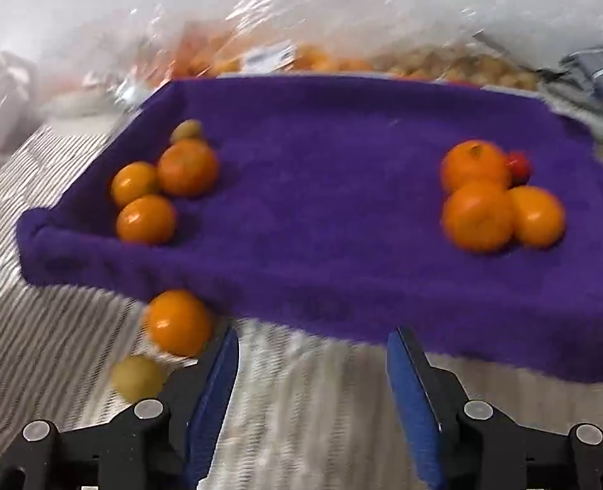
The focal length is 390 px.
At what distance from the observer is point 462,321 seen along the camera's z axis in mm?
153

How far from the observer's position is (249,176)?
0.27 metres

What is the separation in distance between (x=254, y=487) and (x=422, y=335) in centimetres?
9.8

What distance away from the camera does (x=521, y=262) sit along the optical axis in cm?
18.7

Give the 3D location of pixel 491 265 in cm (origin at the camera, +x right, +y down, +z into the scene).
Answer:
(10.1, 1.2, 19.0)

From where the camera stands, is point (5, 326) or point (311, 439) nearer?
point (311, 439)

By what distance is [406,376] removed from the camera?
0.313 feet

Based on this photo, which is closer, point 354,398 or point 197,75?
point 354,398

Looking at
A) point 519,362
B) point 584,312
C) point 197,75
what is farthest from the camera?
point 197,75

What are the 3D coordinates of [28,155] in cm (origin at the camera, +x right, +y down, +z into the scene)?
(-32.6, -10.4, 36.9)

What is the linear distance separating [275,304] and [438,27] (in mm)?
309

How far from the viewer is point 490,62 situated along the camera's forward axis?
1.052 ft

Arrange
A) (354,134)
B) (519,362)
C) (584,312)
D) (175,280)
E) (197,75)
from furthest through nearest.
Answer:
(197,75) → (354,134) → (175,280) → (519,362) → (584,312)

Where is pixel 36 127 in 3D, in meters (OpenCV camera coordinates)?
(-0.433, -0.187, 0.505)

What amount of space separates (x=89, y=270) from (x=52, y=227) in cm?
3.8

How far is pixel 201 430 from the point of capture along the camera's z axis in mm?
76

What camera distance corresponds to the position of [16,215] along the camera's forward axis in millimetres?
289

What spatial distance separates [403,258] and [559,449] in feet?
0.48

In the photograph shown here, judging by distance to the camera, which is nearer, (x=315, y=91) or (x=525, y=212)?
(x=525, y=212)

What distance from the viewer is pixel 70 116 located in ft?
1.34

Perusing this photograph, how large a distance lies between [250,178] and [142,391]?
0.16m

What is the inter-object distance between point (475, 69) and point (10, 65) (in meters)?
0.76

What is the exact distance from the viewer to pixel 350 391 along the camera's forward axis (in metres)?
0.16
